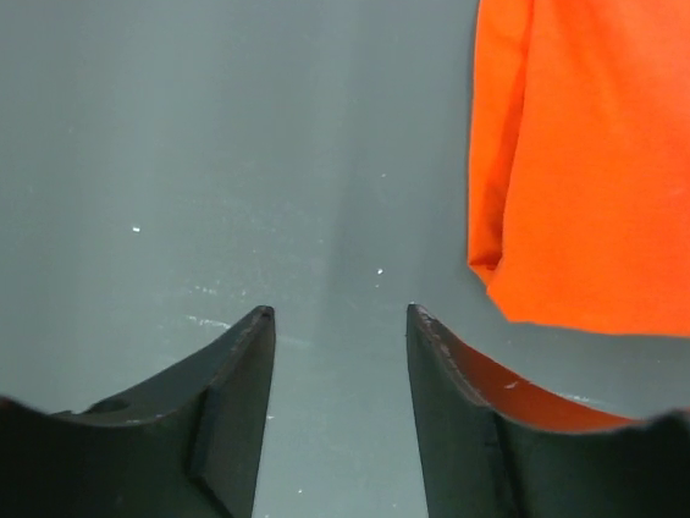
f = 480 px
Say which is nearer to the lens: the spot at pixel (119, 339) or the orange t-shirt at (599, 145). orange t-shirt at (599, 145)
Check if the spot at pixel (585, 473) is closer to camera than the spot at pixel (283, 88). Yep
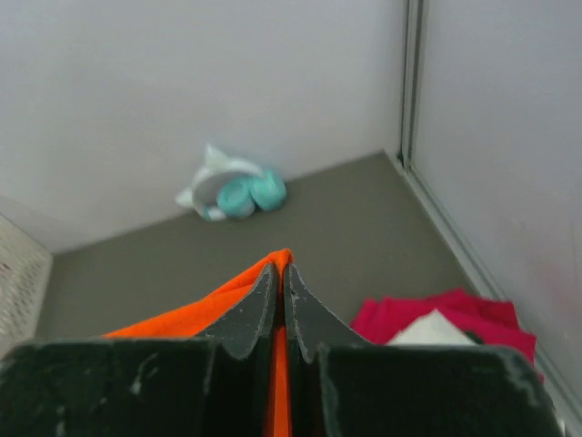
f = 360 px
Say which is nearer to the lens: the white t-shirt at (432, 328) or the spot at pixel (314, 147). white t-shirt at (432, 328)
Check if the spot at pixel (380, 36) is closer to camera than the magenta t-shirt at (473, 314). Nope
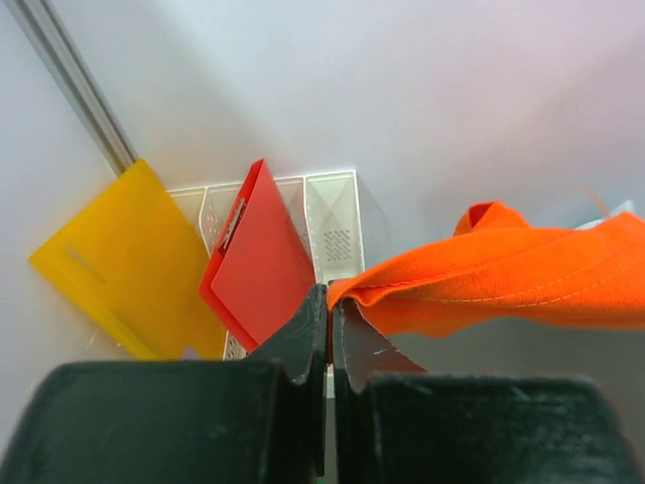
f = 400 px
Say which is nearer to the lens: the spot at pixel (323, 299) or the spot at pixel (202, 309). spot at pixel (323, 299)
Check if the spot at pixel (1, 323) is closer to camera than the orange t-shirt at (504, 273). Nope
